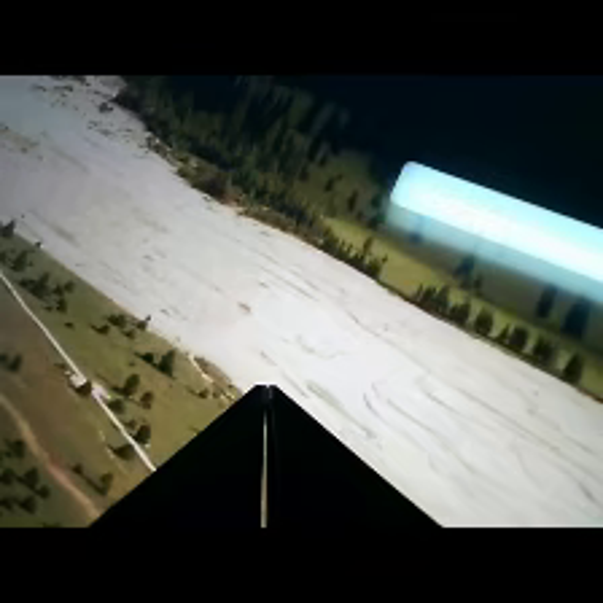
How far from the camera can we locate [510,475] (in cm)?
23.3

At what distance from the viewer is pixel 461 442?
239 mm

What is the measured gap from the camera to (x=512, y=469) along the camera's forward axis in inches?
9.18

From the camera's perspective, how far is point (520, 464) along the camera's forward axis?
234 mm

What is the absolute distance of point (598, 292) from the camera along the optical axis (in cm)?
25.1
